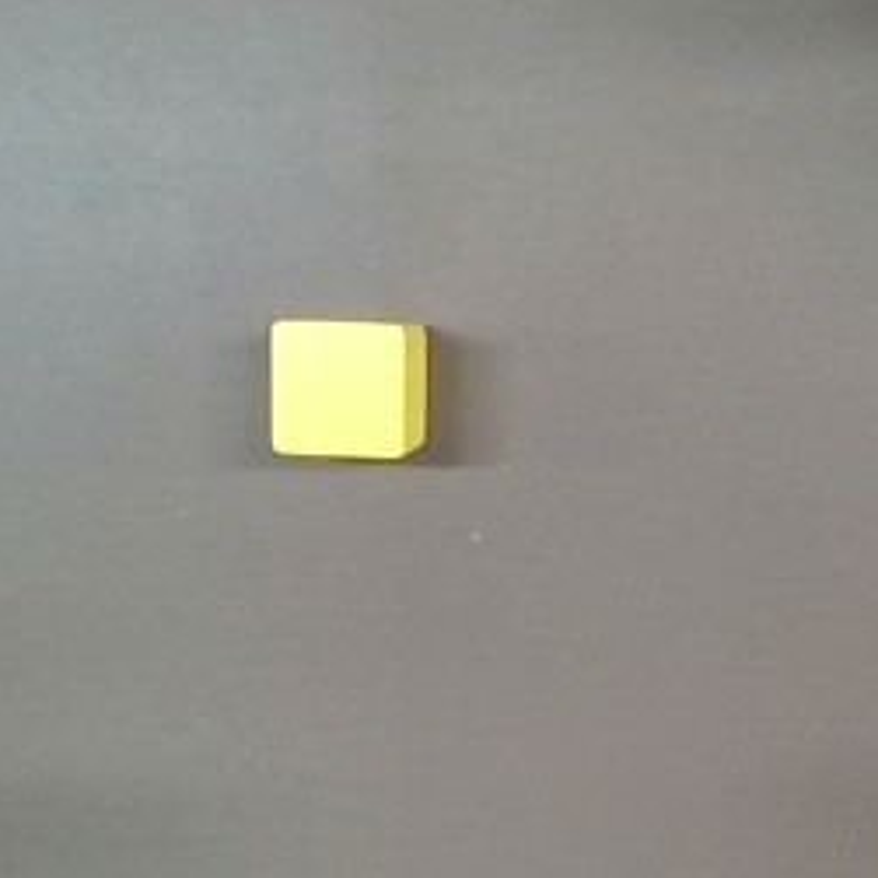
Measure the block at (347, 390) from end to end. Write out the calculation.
True size ≈ 6.1 cm
Endpoints: (271, 390), (432, 390)
Size in pixels = 432 − 271 = 161 px
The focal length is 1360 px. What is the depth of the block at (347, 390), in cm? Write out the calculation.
Depth = focal length × true size / size in pixels = 1360 × 6.1 / 161 = 51.5 cm
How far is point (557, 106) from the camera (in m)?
0.524
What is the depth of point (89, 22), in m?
0.525
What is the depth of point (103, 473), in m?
0.557
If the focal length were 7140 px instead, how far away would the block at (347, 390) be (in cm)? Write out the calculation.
Depth = focal length × true size / size in pixels = 7140 × 6.1 / 161 = 270.5 cm
